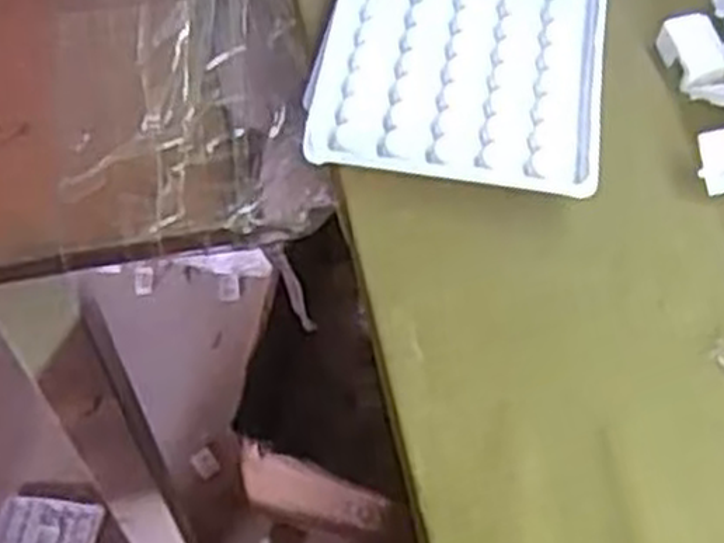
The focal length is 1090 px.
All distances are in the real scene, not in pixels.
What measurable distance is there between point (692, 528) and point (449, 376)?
0.265 ft

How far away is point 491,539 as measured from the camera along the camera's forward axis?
1.007ft

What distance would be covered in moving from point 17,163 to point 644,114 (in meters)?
0.230

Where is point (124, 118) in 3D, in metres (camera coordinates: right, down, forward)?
(-0.090, -0.059, 0.422)

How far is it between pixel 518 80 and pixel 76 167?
6.62 inches

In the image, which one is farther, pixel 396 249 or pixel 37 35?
pixel 37 35

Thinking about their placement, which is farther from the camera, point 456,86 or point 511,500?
point 456,86

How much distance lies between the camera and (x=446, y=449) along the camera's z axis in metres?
0.317

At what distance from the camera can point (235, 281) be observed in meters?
1.173

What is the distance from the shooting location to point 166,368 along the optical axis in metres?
1.179

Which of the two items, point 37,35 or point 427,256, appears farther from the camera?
point 37,35

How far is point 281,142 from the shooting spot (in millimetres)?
415

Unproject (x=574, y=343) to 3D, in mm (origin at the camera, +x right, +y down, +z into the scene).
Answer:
(65, 22, 331)

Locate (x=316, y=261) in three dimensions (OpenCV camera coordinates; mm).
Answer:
(-44, -10, 1085)

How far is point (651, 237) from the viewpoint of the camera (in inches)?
13.71

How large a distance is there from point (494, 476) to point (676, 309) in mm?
79

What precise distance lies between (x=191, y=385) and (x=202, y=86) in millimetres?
782

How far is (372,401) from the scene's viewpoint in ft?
3.341

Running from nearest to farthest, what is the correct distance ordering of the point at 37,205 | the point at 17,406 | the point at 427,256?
the point at 427,256 → the point at 37,205 → the point at 17,406

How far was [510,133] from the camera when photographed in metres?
0.350

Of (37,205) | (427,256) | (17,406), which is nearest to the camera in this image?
(427,256)

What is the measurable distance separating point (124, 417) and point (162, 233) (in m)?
0.349

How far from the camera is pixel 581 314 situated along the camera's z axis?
1.100 ft
